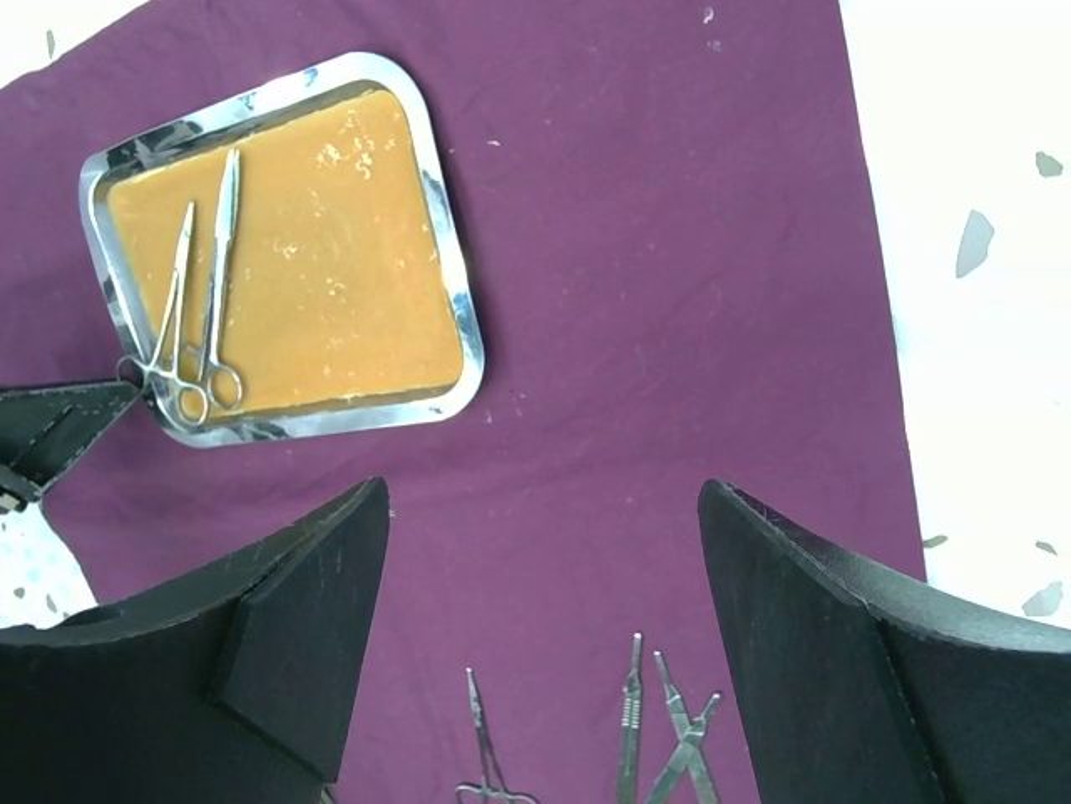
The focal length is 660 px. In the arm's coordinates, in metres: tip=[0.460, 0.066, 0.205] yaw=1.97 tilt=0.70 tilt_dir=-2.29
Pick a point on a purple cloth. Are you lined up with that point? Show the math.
Purple cloth: at (666, 216)
Where the gripper would land if it went straight down: (679, 356)
Offset right in the image ≈ -0.009 m
Offset up in the image ≈ 0.064 m
Image right, in the arm's axes = (cos(yaw), sin(yaw)) = (cos(1.97), sin(1.97)) = (-0.389, 0.921)
Image up, in the arm's axes = (-sin(yaw), cos(yaw)) = (-0.921, -0.389)
Move = offset right × image right + offset up × image up = -0.009 × (-0.389, 0.921) + 0.064 × (-0.921, -0.389) = (-0.055, -0.033) m
Target = tip + move = (0.460, 0.066) + (-0.055, -0.033) = (0.405, 0.033) m
Distance to move = √((-0.055)² + (-0.033)²) = 0.064 m
Lined up (within 0.02 m)? 0.064 ≥ 0.02, so no
